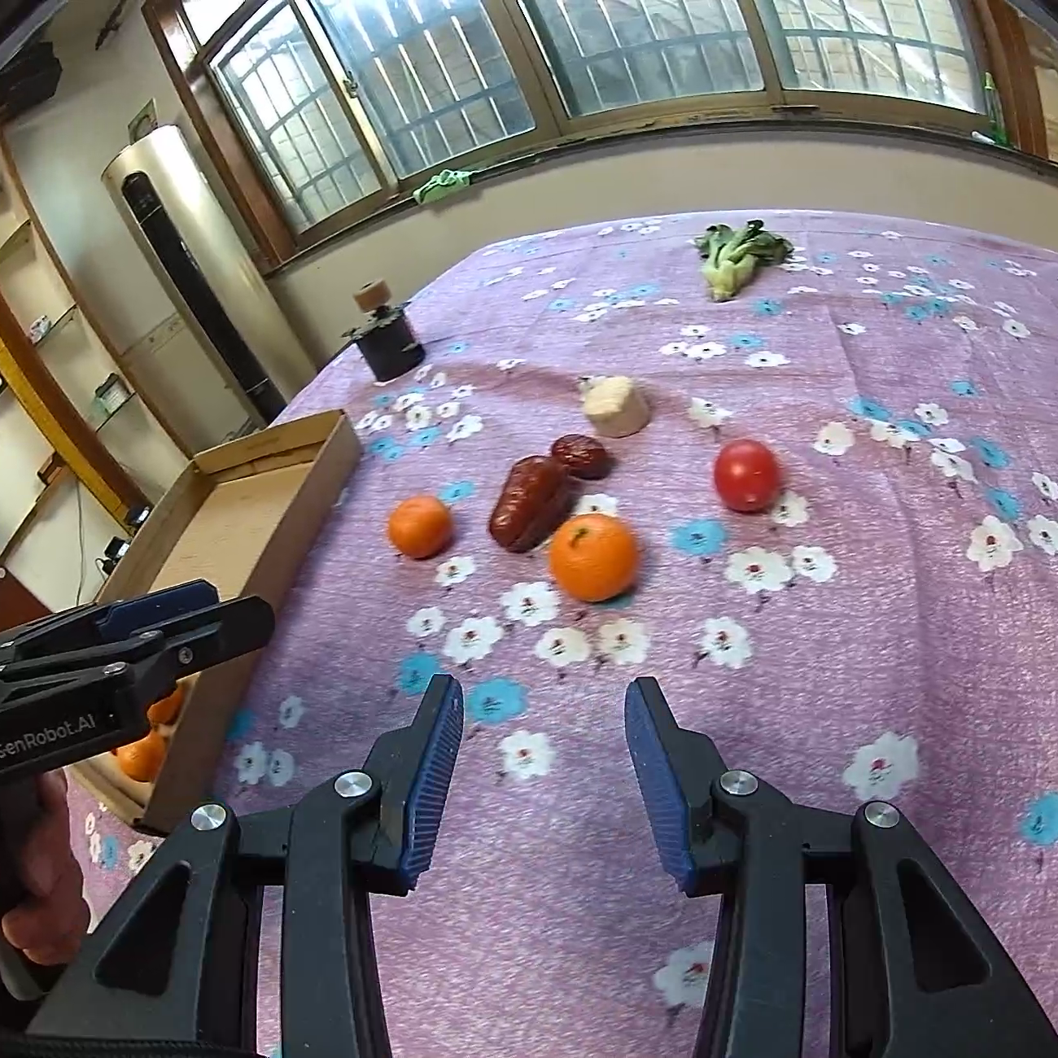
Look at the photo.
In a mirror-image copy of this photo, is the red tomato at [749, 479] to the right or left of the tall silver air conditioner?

Left

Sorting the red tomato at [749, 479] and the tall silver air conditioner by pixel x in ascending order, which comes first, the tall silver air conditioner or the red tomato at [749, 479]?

The tall silver air conditioner

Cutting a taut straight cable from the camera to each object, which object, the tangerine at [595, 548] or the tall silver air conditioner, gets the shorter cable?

The tangerine

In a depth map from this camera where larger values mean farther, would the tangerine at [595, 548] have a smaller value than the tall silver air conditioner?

Yes

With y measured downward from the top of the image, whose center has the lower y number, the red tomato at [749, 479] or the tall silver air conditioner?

The tall silver air conditioner

